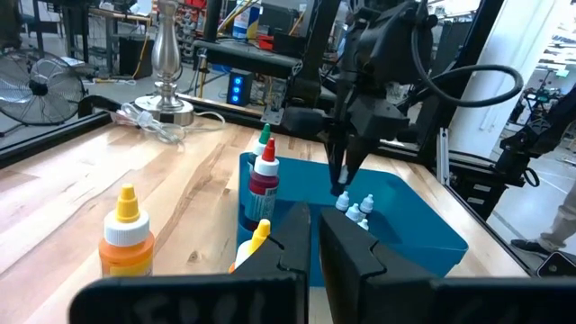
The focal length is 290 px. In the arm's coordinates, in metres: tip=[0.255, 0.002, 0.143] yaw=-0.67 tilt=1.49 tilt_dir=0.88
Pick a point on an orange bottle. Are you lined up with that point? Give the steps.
Orange bottle: at (124, 243)
Spot straight below the gripper: below the image
Error right in the image ≈ -0.104 m
Error up in the image ≈ 0.063 m
Image right, in the arm's axes = (cos(yaw), sin(yaw)) = (cos(-0.67), sin(-0.67)) = (0.784, -0.621)
Image up, in the arm's axes = (-sin(yaw), cos(yaw)) = (0.621, 0.784)
Move = error right × image right + error up × image up = -0.104 × (0.784, -0.621) + 0.063 × (0.621, 0.784) = (-0.042, 0.114) m
Target = tip + move = (0.255, 0.002) + (-0.042, 0.114) = (0.213, 0.116) m
Distance to move = √((-0.042)² + 0.114²) = 0.121 m
Lined up (within 0.02 m)? 0.121 ≥ 0.02, so no
